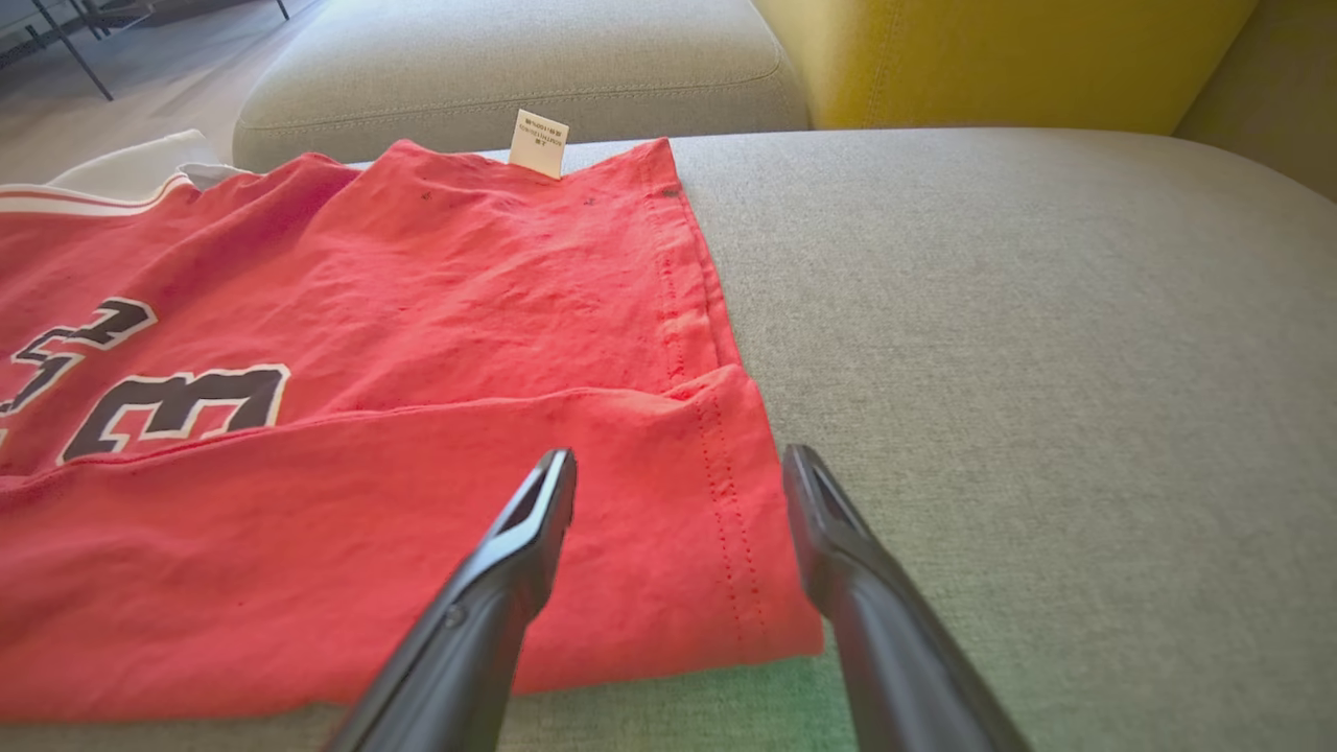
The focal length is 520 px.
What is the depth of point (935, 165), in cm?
27.6
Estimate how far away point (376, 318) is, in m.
0.183
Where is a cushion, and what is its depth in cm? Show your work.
Position in the image: (405, 69)
Opposite edges: (255, 88), (781, 48)
Size in pixels = sqrt((781 - 255)^2 + (88 - 48)^2) = 528 px
Actual size ≈ 51.8 cm
Distance = focal length * actual size / size in pixels = 520 * 51.8 / 528 = 51.0 cm
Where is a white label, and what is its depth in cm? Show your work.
Position in the image: (540, 134)
Opposite edges: (513, 138), (563, 149)
Size in pixels = sqrt((563 - 513)^2 + (149 - 138)^2) = 51 px
Actual size ≈ 2.5 cm
Distance = focal length * actual size / size in pixels = 520 * 2.5 / 51 = 25.5 cm
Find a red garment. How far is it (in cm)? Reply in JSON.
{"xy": [313, 341], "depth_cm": 17.8}
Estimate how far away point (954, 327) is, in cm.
19.1
